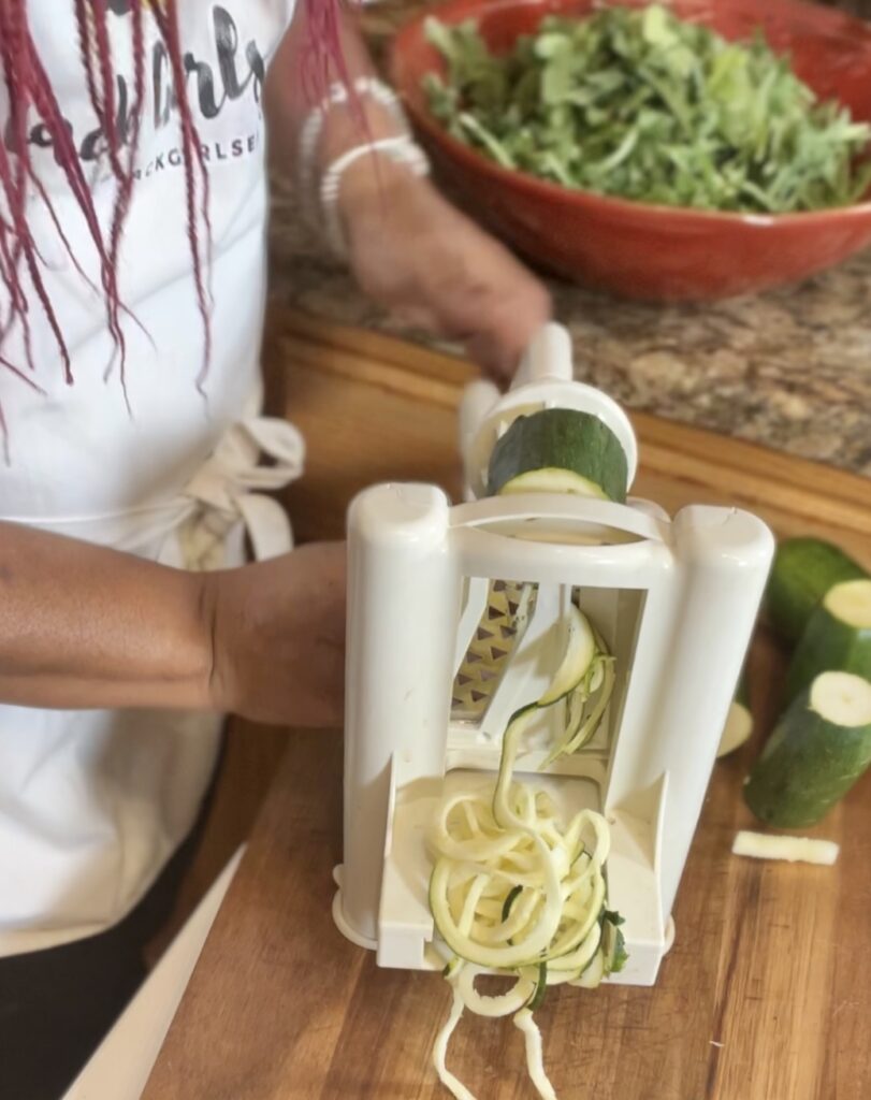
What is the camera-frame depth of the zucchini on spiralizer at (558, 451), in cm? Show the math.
Edges: (490, 456), (628, 464)
Physical span parallel to the image plane ≈ 6.2 cm
Span in pixels = √((628 - 490)² + (464 - 456)²) = 138 px
Focal length ≈ 1120 px
Distance from the camera = focal length × physical span / span in pixels = 1120 × 6.2 / 138 = 50.3 cm
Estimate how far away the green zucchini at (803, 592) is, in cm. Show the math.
Edges: (772, 630), (854, 560)
Physical span parallel to the image plane ≈ 7.2 cm
Span in pixels = √((854 - 772)² + (630 - 560)²) = 108 px
Distance from the camera = focal length × physical span / span in pixels = 1120 × 7.2 / 108 = 74.7 cm
